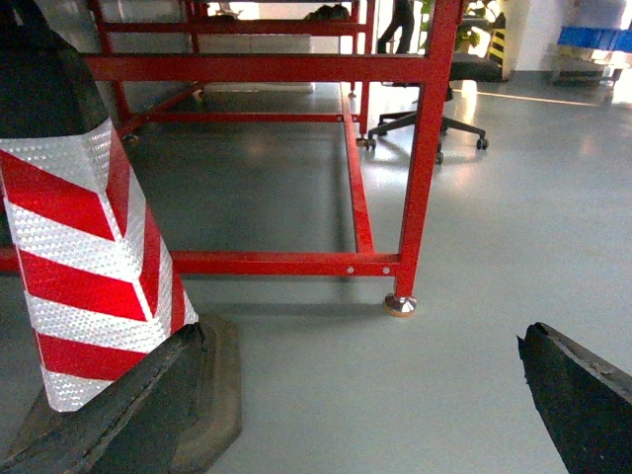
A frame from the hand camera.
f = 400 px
> Distance of point x=400, y=441 from the lens?
1) 69.4 cm 2) 147.8 cm
1
> Point x=444, y=24 is it farther from camera than point x=68, y=65?
1) No 2) Yes
2
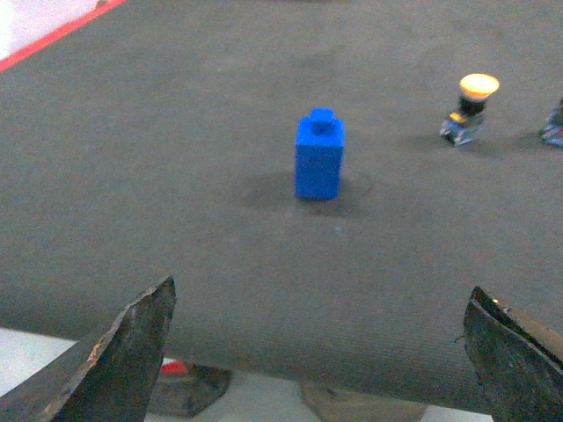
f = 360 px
> Distance of point x=124, y=192 from the lens?
1) 39.9 cm 2) 24.3 cm
1
> Point x=262, y=149 is it farther from camera than point x=202, y=224?
1) No 2) Yes
2
